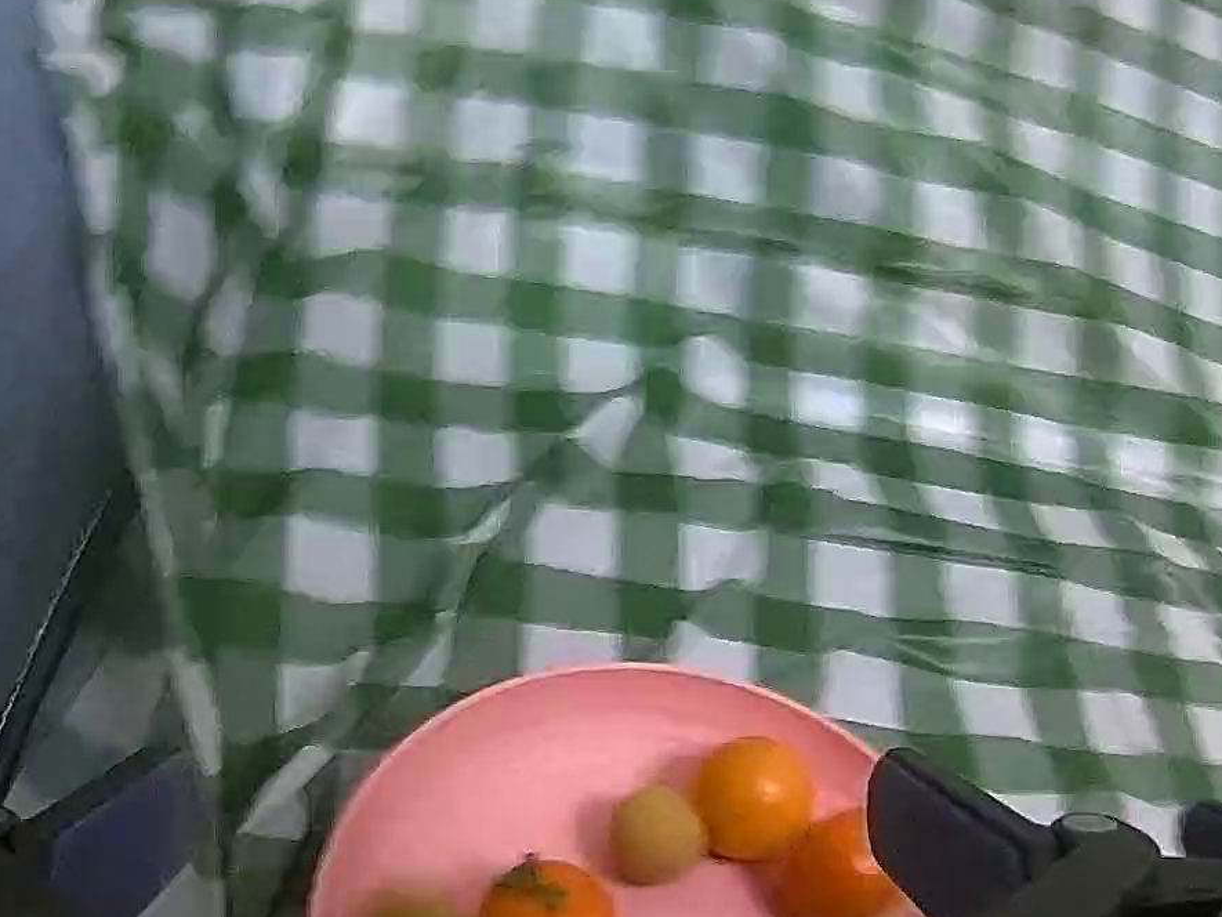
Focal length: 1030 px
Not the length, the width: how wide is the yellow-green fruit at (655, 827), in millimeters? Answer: 28 millimeters or so.
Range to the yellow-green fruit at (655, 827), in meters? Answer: I'd say 0.289 meters.
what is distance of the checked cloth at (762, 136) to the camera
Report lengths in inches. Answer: 19.4 inches or so.
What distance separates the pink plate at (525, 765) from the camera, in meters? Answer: I'd estimate 0.310 meters.
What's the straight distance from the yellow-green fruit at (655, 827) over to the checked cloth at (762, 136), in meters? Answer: Straight line: 0.358 meters.
